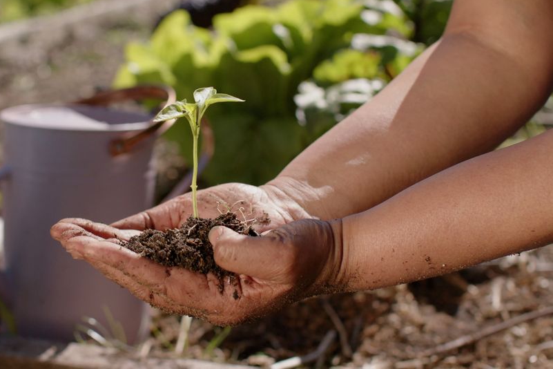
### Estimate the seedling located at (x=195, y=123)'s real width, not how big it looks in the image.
6.0 centimeters.

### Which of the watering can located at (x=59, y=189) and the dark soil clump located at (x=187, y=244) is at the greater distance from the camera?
The watering can.

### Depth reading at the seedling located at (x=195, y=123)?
75.0 centimeters.

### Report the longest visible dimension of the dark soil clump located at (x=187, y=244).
8.7 centimeters.

